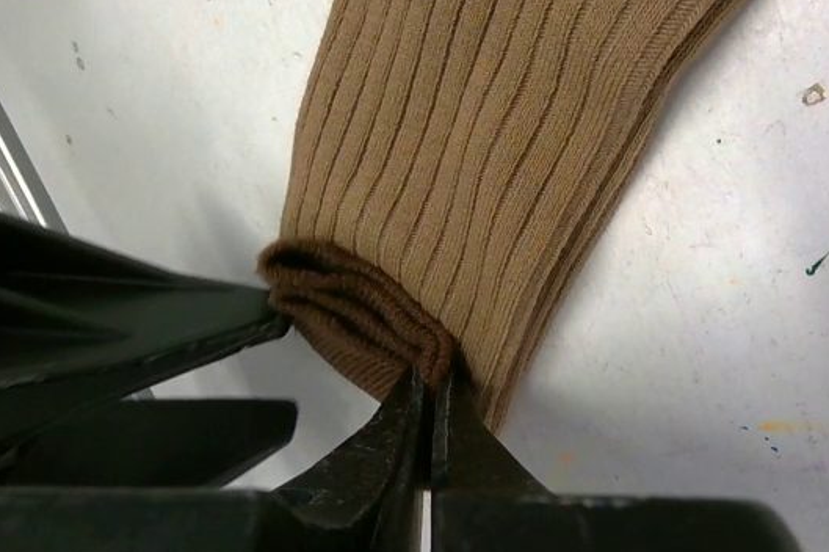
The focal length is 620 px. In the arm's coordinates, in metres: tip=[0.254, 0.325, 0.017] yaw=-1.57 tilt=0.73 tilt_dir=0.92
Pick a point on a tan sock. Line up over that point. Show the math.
Tan sock: at (495, 71)
Where the gripper would land: (454, 370)
Error right in the picture ≈ 0.013 m
Error up in the picture ≈ 0.072 m
Picture right, in the arm's axes = (cos(yaw), sin(yaw)) = (cos(-1.57), sin(-1.57)) = (0.001, -1.000)
Picture up, in the arm's axes = (-sin(yaw), cos(yaw)) = (1.000, 0.001)
Move = error right × picture right + error up × picture up = 0.013 × (0.001, -1.000) + 0.072 × (1.000, 0.001) = (0.072, -0.013) m
Goal = tip + move = (0.254, 0.325) + (0.072, -0.013) = (0.326, 0.312) m
Distance to move = √(0.072² + (-0.013)²) = 0.073 m
Already lined up (within 0.02 m)? 0.073 ≥ 0.02, so no
